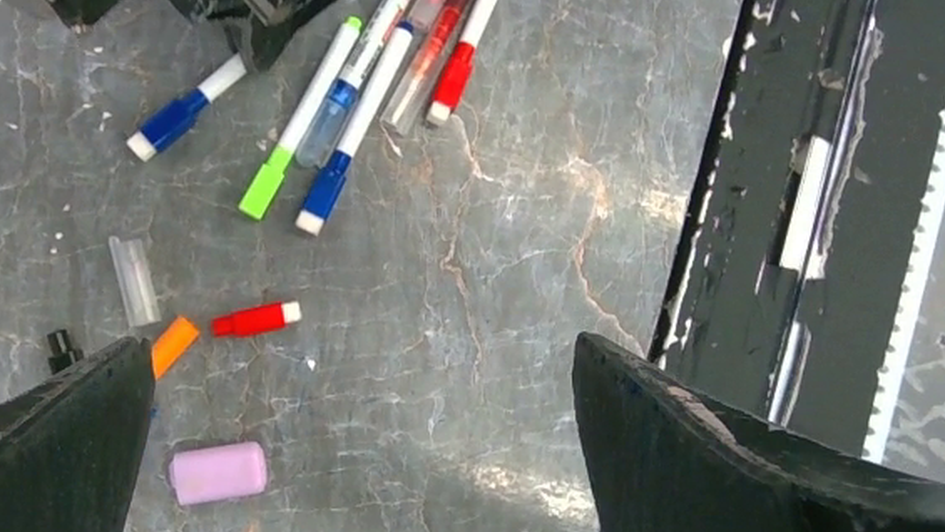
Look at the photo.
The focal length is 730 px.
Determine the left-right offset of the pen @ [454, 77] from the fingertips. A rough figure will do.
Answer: Right 4 cm
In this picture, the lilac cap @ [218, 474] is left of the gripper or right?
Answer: Left
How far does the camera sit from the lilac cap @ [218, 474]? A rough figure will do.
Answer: 32 cm
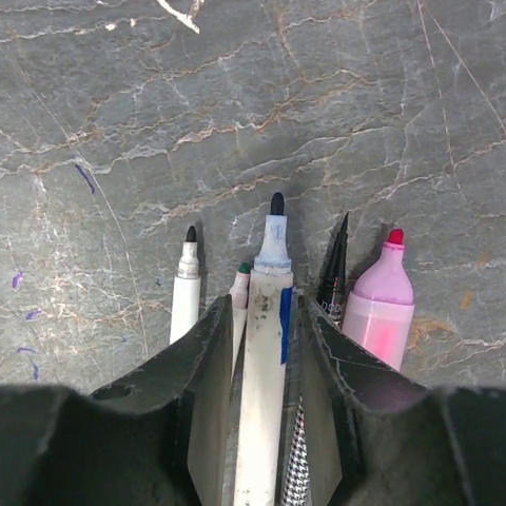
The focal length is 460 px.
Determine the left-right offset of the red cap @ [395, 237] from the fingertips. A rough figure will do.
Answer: Right 4 cm
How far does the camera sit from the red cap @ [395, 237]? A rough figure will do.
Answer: 16 cm
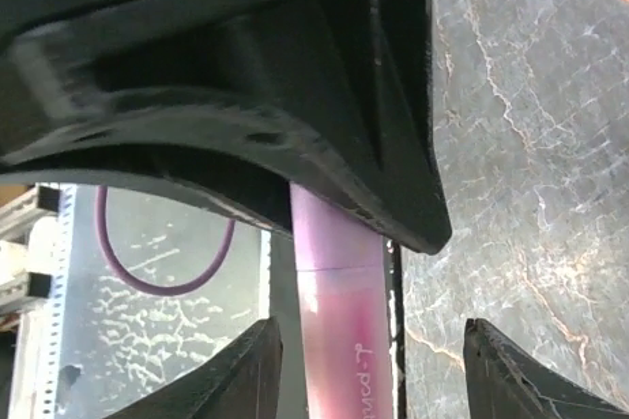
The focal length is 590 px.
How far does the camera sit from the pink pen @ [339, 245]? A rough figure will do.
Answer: 15 cm
